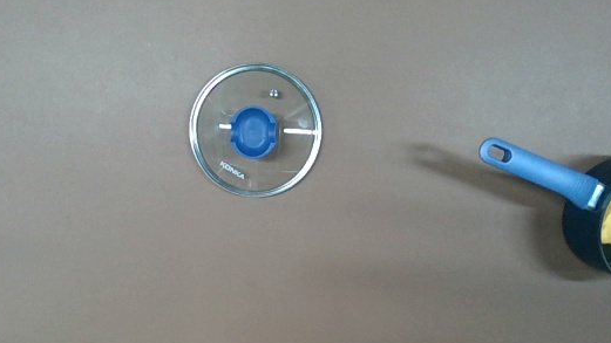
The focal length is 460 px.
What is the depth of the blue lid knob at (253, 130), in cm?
53.8
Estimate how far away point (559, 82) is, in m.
0.58
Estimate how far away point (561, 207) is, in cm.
61.6
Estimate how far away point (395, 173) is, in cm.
61.1
